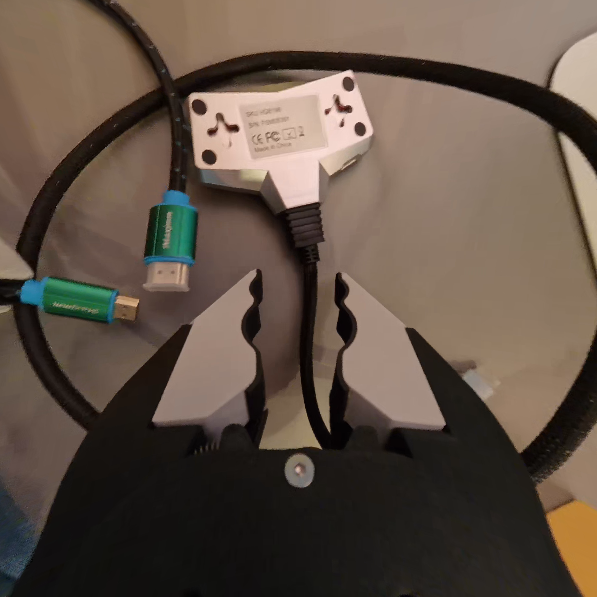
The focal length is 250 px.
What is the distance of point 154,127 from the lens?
0.455ft

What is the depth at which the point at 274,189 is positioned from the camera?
0.426 feet

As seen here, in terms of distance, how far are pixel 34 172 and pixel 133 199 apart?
0.164 ft

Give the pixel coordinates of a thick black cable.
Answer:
(420, 74)

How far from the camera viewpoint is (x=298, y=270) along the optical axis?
6.21 inches

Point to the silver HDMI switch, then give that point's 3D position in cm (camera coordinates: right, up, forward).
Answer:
(281, 129), at (-0.9, 8.6, 12.7)

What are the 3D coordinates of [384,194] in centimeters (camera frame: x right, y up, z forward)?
(5.4, 6.6, 15.9)

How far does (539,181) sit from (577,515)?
0.827 ft

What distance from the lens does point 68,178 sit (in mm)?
118

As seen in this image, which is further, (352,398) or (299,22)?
(299,22)

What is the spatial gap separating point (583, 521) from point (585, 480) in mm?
33

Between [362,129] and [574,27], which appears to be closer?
[362,129]

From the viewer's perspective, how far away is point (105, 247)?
142mm

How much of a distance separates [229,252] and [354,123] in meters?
0.10

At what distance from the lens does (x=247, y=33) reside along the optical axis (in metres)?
0.14

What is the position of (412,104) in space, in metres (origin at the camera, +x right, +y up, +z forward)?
(0.070, 0.120, 0.154)

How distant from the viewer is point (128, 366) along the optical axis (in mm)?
151

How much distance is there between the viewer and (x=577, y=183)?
16.9 cm

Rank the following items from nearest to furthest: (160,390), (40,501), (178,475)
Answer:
(178,475)
(160,390)
(40,501)
